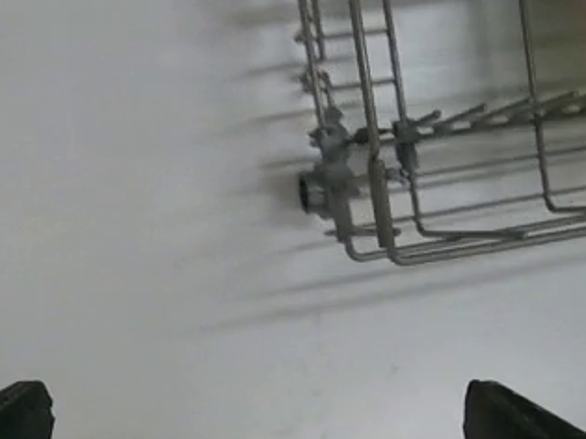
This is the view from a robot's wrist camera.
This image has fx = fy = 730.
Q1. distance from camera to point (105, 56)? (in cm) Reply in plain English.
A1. From where the picture was taken, point (105, 56) is about 43.6 centimeters away.

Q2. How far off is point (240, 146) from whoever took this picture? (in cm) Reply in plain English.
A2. Relative to the camera, point (240, 146) sits at a depth of 45.6 centimeters.

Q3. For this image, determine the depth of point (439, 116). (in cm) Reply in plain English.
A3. The depth of point (439, 116) is 43.9 centimeters.

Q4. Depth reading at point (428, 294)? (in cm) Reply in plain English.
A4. From where the picture was taken, point (428, 294) is about 48.8 centimeters away.

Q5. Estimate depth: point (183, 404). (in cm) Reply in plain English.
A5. The camera sees point (183, 404) at a depth of 44.9 centimeters.

